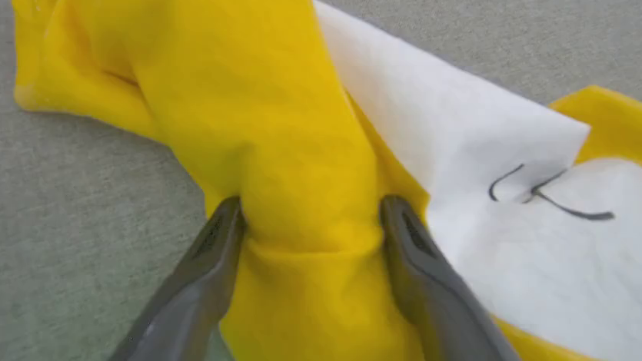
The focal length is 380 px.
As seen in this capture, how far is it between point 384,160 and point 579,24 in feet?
0.445

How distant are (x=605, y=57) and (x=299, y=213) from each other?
163 mm

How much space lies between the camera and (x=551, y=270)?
0.336 ft

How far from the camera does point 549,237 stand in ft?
0.351

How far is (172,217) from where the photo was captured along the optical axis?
103 mm

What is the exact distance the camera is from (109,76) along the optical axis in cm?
10.6

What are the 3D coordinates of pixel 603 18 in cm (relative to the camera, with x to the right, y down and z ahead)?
(13.4, -7.7, 18.1)

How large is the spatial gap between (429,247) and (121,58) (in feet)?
0.318

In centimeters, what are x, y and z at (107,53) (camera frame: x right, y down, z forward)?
(-6.1, -3.6, 10.2)

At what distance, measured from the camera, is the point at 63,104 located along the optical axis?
103 millimetres

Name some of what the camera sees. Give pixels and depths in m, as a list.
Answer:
- garment (238, 72): 0.092 m

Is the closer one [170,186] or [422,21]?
[170,186]

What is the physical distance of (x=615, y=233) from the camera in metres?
0.108

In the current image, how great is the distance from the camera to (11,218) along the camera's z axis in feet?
0.308

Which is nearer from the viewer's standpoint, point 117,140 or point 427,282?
point 427,282

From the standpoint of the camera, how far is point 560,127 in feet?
0.387

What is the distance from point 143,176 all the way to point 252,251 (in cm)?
4.1

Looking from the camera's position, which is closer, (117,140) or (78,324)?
(78,324)
